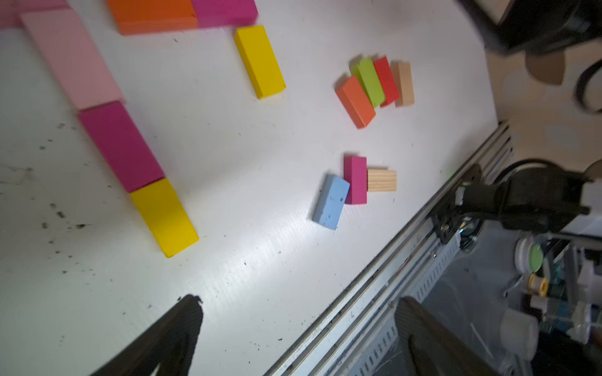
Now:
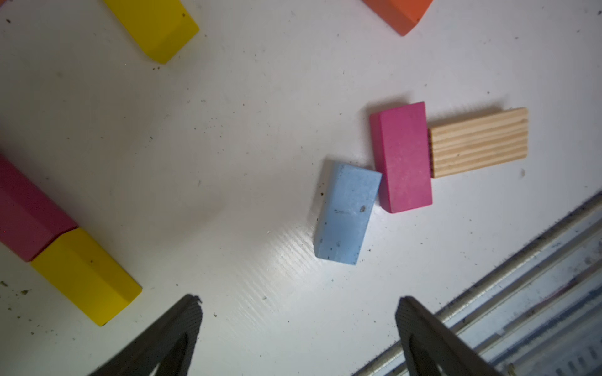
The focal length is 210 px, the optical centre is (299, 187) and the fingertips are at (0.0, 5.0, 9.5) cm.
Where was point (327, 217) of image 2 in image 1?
[326, 200]
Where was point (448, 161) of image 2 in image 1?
[372, 185]
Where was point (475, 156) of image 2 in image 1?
[380, 185]
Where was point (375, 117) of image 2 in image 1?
[348, 158]
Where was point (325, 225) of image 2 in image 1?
[325, 204]
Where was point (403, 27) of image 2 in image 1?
[359, 125]
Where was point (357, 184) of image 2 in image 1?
[340, 186]
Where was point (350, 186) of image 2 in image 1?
[337, 186]
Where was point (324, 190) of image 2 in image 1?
[321, 189]
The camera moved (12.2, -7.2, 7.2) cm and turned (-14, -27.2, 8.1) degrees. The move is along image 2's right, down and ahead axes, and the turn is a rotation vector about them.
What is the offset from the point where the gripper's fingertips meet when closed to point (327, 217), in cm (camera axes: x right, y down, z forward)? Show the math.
In image 1: (326, 200)
Lens distortion: small
Corrected for the turn = (326, 200) rotated by (14, 27.2, -8.1) degrees = (443, 131)
Disparity in x = 443 - 327 = 116 px
Pixels from centre = 443 - 299 = 144 px
Depth = (focal length * move right - pixels from centre * move ahead) / disparity = (210 * 12.2 - 144 * 7.2) / 116 = (2562 - 1036.8) / 116 = 1525.2 / 116 = 13.1 cm
Right of the camera = (x - centre x) * depth / focal length = (327 - 299) * 13.1 / 210 = 1.7 cm
Down from the camera = (y - centre y) * depth / focal length = (217 - 187) * 13.1 / 210 = 1.9 cm
From the fingertips = (right, down, depth) - fingertips = (1.7, 1.9, 13.1) - (0.0, 5.0, 9.5) = (1.7, -3.1, 3.6) cm
Between the fingers? no
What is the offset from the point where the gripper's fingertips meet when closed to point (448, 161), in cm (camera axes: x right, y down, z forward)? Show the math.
In image 1: (372, 185)
Lens distortion: small
Corrected for the turn = (372, 185) rotated by (14, 27.2, -8.1) degrees = (522, 96)
Disparity in x = 522 - 448 = 74 px
Pixels from centre = 522 - 299 = 223 px
Depth = (focal length * move right - pixels from centre * move ahead) / disparity = (210 * 12.2 - 223 * 7.2) / 74 = (2562 - 1605.6) / 74 = 956.4 / 74 = 12.9 cm
Right of the camera = (x - centre x) * depth / focal length = (448 - 299) * 12.9 / 210 = 9.2 cm
Down from the camera = (y - centre y) * depth / focal length = (161 - 187) * 12.9 / 210 = -1.6 cm
From the fingertips = (right, down, depth) - fingertips = (9.2, -1.6, 12.9) - (0.0, 5.0, 9.5) = (9.2, -6.6, 3.4) cm
Between the fingers? no
